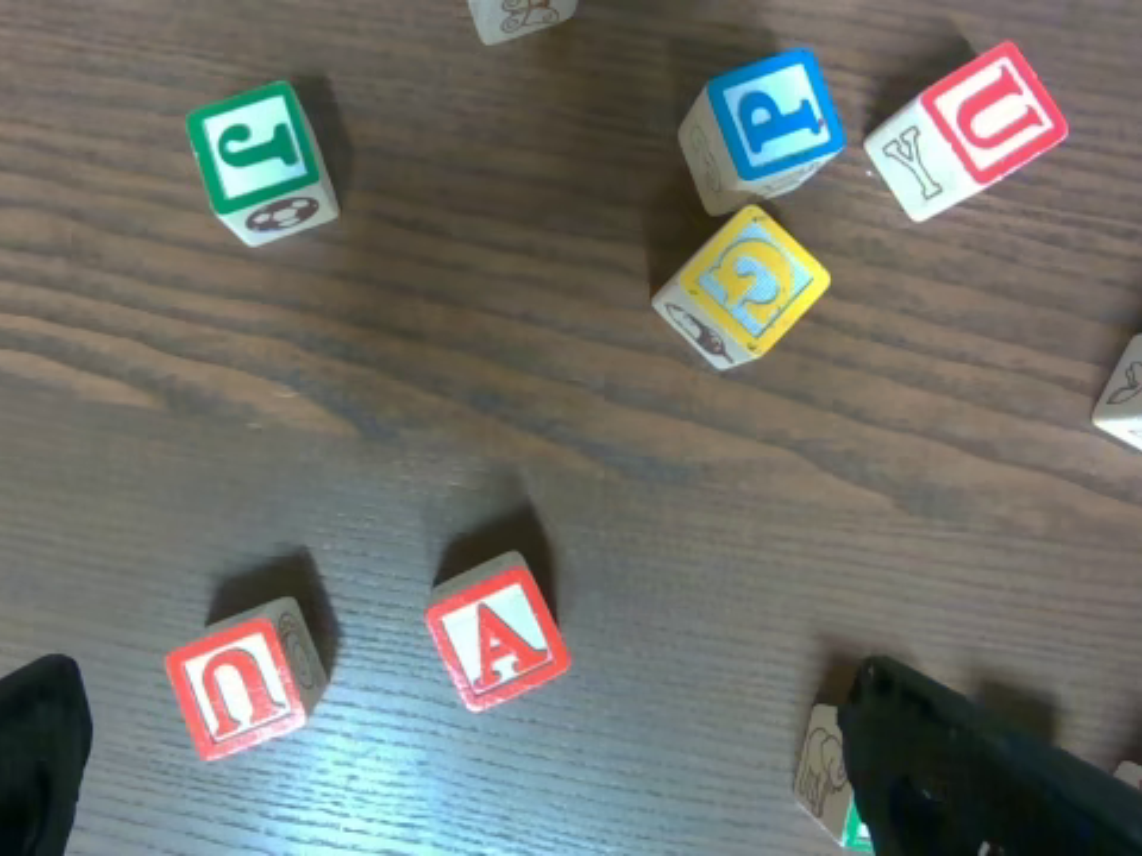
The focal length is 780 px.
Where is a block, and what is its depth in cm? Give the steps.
Position in the image: (983, 120)
Endpoints: (935, 87), (994, 181)
Span in pixels = sqrt((994 - 935)^2 + (181 - 87)^2) = 111 px
True span: about 2.9 cm
Distance = focal length * true span / span in pixels = 780 * 2.9 / 111 = 20.4 cm
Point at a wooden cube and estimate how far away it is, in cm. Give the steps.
Position in the image: (248, 674)
Endpoints: (182, 706), (317, 652)
Span in pixels = sqrt((317 - 182)^2 + (706 - 652)^2) = 145 px
True span: about 3.8 cm
Distance = focal length * true span / span in pixels = 780 * 3.8 / 145 = 20.4 cm
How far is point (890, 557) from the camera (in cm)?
22.7
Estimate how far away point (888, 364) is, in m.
0.229
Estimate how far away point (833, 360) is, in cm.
22.9
